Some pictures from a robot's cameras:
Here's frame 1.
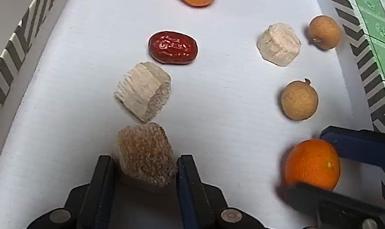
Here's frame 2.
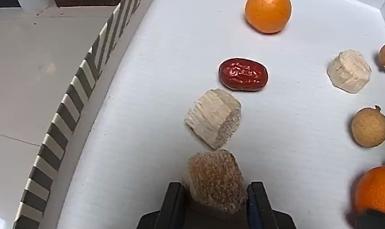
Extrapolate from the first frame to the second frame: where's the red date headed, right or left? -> right
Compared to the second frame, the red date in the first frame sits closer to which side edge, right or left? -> left
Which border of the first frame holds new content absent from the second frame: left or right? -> right
